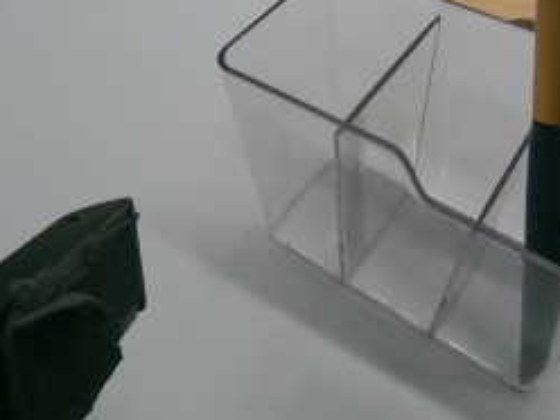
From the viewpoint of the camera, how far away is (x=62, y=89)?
0.976ft

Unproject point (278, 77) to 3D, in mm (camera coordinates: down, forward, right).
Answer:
(-44, 164, 0)

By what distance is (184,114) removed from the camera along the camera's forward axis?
0.28m

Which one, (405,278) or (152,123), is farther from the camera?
(152,123)

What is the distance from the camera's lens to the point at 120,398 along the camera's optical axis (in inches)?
7.68

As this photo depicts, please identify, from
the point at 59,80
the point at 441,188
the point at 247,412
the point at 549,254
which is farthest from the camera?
the point at 59,80

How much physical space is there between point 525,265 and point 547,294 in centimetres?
1.2

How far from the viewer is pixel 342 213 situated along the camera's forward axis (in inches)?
6.18

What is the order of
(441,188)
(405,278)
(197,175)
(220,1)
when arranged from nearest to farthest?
1. (405,278)
2. (441,188)
3. (197,175)
4. (220,1)

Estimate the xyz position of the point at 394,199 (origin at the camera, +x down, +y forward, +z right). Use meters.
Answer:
(-0.003, 0.130, 0.031)

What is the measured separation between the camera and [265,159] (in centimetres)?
16.6

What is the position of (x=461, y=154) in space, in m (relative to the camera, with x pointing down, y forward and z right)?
(-0.023, 0.199, 0.077)

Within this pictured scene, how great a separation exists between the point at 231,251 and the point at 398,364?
0.09 meters

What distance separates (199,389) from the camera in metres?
0.19

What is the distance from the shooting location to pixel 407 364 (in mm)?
188

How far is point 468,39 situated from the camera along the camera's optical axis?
5.84 inches

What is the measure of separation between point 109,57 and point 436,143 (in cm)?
21.2

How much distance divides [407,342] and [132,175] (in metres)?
0.16

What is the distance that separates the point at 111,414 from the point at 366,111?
0.482 ft

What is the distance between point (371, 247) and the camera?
162 mm

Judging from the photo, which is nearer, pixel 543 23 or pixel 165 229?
pixel 543 23

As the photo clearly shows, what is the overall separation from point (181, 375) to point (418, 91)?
13.9 cm

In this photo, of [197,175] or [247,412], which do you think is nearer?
[247,412]
